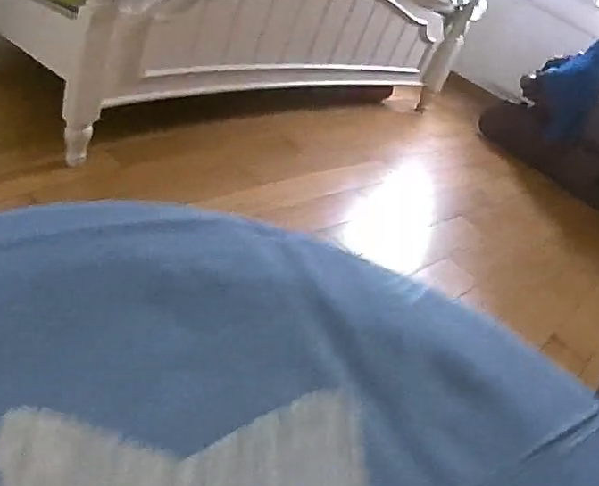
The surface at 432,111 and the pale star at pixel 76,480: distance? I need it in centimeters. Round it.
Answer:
Approximately 284 centimeters.
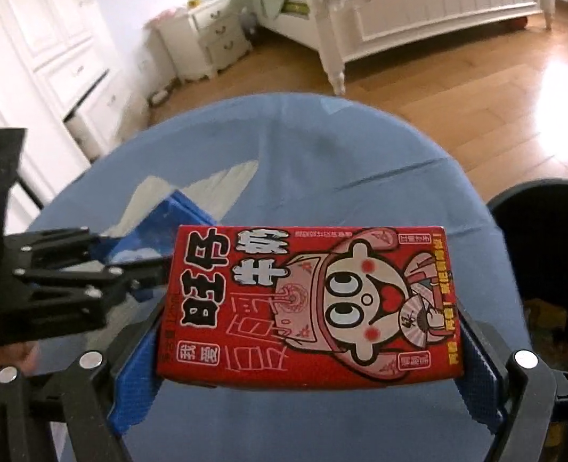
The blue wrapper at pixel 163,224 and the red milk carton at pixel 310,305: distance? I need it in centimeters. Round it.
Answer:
Approximately 14 centimeters.
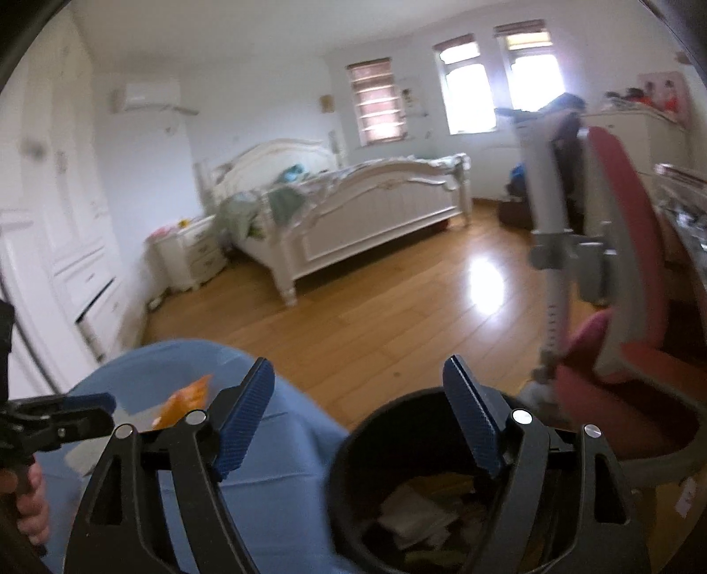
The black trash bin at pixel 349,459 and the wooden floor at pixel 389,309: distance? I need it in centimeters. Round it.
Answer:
Approximately 111 centimeters.
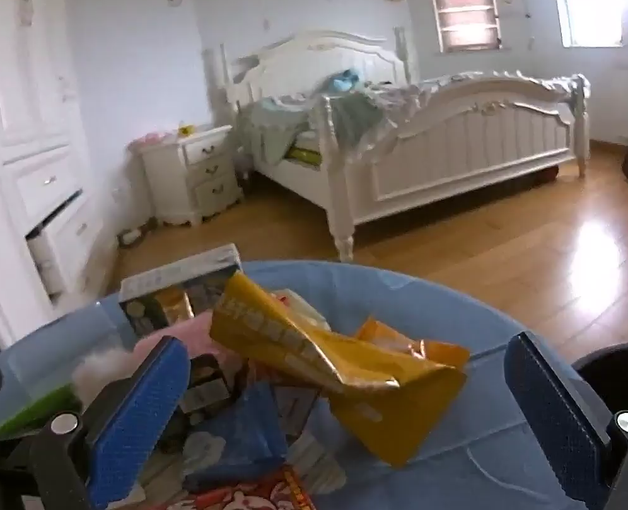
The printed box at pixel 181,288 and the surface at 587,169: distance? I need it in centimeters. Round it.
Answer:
Approximately 297 centimeters.
